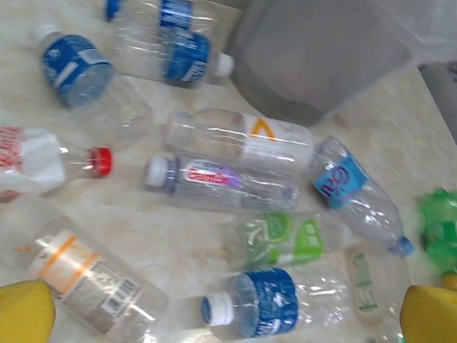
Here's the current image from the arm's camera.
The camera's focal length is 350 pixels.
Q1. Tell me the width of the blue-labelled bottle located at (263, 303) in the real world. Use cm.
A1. 6.1 centimeters

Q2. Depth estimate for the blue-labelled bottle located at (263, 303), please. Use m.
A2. 0.330 meters

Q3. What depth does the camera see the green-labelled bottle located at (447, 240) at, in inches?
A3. 20.3 inches

